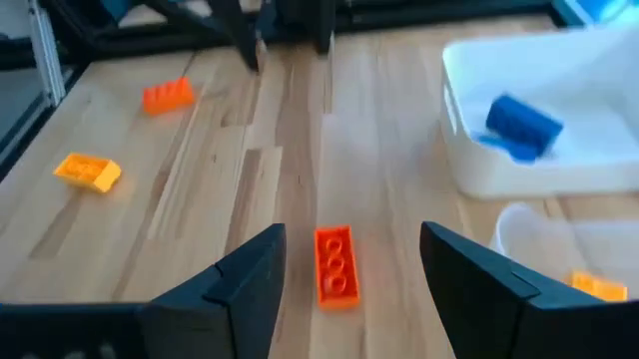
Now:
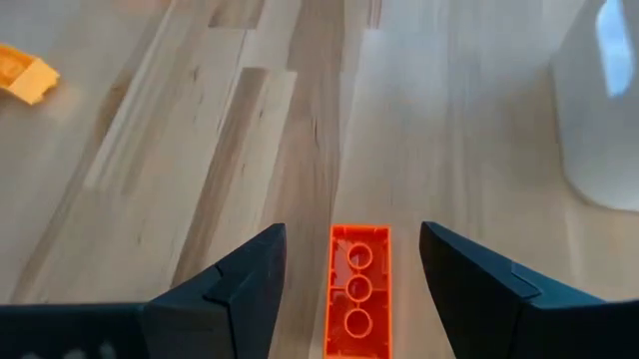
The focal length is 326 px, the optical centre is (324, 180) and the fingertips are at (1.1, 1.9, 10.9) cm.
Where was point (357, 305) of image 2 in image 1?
[336, 274]
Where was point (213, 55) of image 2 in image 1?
[225, 144]
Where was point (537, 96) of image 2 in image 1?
[434, 140]
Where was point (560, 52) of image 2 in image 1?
[443, 112]
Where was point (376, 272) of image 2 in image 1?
[345, 253]
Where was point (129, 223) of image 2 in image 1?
[181, 256]
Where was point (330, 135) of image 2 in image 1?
[309, 180]
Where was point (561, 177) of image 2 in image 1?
[452, 184]
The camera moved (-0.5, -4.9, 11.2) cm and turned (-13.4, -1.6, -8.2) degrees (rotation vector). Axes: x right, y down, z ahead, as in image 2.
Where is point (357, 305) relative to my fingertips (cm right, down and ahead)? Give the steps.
Match in image 1: (336, 274)
Lens distortion: small
Corrected for the turn = (336, 274) rotated by (13.4, 1.6, 8.2) degrees = (337, 197)
Parallax in y = 197 - 305 = -108 px
Pixels from centre = 197 - 180 = 17 px
Depth = (focal length · move down - pixels from centre · move ahead) / parallax = (326 · (-4.9) - 17 · 11.2) / (-108) = (-1597.4 - 190.4) / (-108) = -1787.8 / (-108) = 16.6 cm
Right of the camera = (x - centre x) · depth / focal length = (357 - 324) · 16.6 / 326 = 1.7 cm
Down from the camera = (y - centre y) · depth / focal length = (305 - 180) · 16.6 / 326 = 6.4 cm
From the fingertips = (right, down, depth) - fingertips = (1.7, 6.4, 16.6) - (1.1, 1.9, 10.9) = (0.6, 4.5, 5.7) cm
Would closing now pinch that exact spot? no
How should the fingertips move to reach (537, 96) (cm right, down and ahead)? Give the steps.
Match in image 1: (434, 140)
Lens distortion: small
Corrected for the turn = (434, 140) rotated by (13.4, 1.6, 8.2) degrees = (461, 77)
Parallax in x = 461 - 537 = -76 px
Pixels from centre = 461 - 324 = 137 px
Depth = (focal length · move right - pixels from centre · move ahead) / parallax = (326 · (-0.5) - 137 · 11.2) / (-76) = (-163 - 1534.4) / (-76) = -1697.4 / (-76) = 22.3 cm
Right of the camera ≈ 14.8 cm
Down from the camera ≈ -5.9 cm
From the fingertips = (right, down, depth) - fingertips = (14.8, -5.9, 22.3) - (1.1, 1.9, 10.9) = (13.7, -7.8, 11.4) cm
Would closing now pinch that exact spot? no
